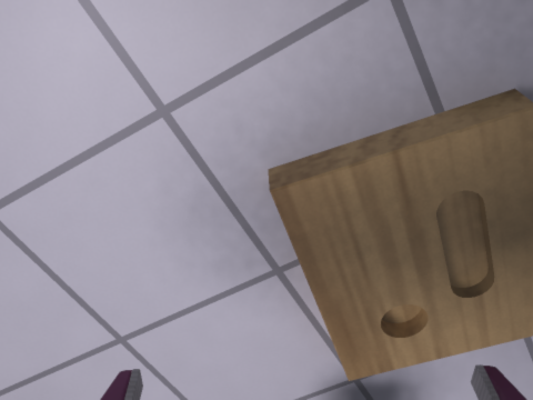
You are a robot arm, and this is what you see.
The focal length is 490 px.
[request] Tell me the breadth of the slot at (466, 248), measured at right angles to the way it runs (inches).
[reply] 0.5
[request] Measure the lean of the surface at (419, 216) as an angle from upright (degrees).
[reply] 90
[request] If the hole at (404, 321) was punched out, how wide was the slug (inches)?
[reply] 0.5
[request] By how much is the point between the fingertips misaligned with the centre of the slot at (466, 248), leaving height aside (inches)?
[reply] 1.8
